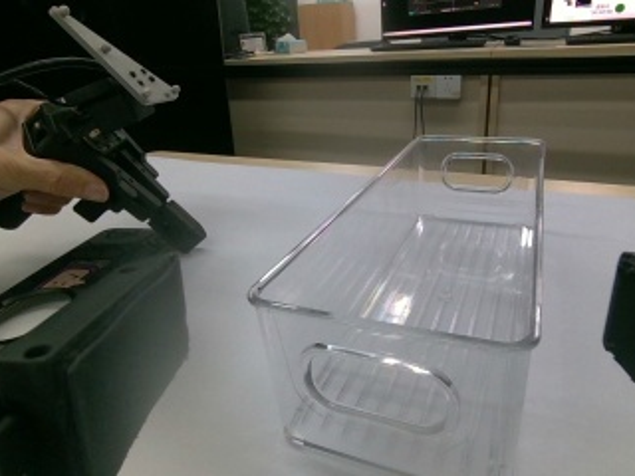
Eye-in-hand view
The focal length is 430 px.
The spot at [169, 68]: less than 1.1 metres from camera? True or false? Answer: False
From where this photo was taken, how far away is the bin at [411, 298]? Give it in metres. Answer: 0.275 metres
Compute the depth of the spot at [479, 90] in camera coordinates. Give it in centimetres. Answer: 140.3 centimetres
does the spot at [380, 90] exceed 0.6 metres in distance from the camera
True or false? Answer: True
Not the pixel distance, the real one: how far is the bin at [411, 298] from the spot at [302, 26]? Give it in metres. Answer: 3.813 metres
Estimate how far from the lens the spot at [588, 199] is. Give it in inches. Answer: 15.0 inches
